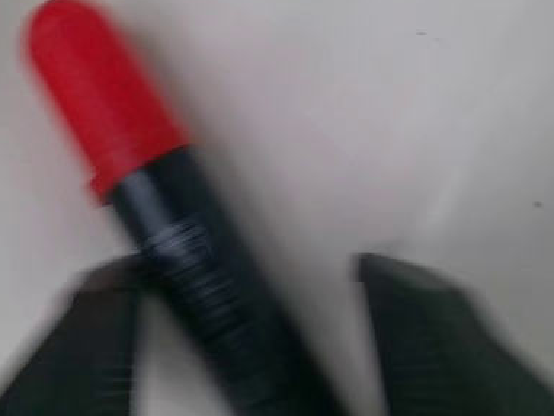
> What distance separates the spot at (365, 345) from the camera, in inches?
4.1 inches
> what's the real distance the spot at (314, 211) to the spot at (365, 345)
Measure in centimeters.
2.6 centimeters
